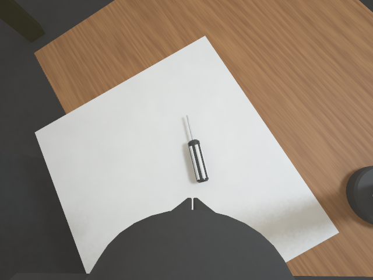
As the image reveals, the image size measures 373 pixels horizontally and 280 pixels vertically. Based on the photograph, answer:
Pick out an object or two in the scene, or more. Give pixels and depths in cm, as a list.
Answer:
- screwdriver (197, 158): 35.1 cm

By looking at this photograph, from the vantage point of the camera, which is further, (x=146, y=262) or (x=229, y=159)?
(x=229, y=159)

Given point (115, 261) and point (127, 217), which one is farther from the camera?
point (127, 217)

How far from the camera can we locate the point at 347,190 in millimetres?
332

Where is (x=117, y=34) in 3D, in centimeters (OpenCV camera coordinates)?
(-14.5, -22.1, 45.0)

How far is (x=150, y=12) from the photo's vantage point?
1.480 feet

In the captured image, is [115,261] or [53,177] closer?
[115,261]

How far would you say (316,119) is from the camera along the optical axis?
0.364 metres

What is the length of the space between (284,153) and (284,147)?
0.038ft

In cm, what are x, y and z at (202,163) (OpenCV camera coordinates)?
(2.7, 4.0, 35.1)

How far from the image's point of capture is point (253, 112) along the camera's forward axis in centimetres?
37.8

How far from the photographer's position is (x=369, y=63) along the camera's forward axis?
0.373 meters

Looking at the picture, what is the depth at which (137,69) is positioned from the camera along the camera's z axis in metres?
0.426

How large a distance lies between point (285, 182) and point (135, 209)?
0.255 meters

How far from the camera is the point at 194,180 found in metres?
0.366

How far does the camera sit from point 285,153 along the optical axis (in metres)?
0.359

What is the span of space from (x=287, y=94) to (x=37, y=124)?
1.281 m

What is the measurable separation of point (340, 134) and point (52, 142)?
515 mm
